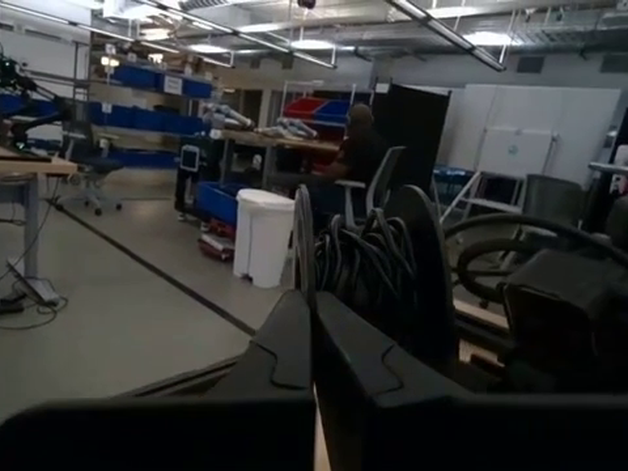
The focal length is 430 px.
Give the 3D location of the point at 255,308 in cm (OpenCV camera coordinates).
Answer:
(-36.8, 45.5, 263.0)

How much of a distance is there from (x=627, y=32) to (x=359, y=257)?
19.310 feet

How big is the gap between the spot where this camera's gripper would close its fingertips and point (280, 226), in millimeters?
2828

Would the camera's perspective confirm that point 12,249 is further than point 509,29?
No

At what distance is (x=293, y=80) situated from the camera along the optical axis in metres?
5.739

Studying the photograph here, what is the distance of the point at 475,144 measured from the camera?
4881 mm

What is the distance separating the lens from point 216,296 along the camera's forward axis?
106.60 inches

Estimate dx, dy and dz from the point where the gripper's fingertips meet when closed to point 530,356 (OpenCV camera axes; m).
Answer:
(0.112, 0.044, 0.120)

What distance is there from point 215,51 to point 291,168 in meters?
2.911

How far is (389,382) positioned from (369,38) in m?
6.168

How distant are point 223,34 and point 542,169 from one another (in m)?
4.274

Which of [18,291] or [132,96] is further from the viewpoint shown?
[132,96]

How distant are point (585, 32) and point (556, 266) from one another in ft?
18.822

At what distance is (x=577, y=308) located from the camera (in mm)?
195

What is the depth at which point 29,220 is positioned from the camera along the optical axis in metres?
2.269

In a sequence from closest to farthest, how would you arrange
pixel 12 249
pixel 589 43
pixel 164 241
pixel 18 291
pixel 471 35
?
pixel 18 291
pixel 12 249
pixel 164 241
pixel 589 43
pixel 471 35

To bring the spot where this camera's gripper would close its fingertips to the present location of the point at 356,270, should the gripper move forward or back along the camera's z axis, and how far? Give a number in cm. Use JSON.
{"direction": "forward", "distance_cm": 2.4}

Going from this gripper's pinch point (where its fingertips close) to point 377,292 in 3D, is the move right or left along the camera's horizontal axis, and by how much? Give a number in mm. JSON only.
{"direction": "right", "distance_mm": 18}

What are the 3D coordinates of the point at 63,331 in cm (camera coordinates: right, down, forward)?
(-120.7, 46.4, 193.6)

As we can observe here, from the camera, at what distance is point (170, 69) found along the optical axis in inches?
206.97

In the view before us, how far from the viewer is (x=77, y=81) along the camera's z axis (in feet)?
16.155

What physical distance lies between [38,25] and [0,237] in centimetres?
310.6

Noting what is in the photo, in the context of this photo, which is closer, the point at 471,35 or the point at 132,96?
the point at 132,96

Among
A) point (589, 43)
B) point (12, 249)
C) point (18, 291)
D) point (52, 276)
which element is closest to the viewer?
point (18, 291)

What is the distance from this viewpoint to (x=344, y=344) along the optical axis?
77 mm

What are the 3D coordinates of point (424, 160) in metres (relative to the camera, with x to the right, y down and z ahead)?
(1.184, -0.811, 4.692)

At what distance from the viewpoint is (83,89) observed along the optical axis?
4896 millimetres
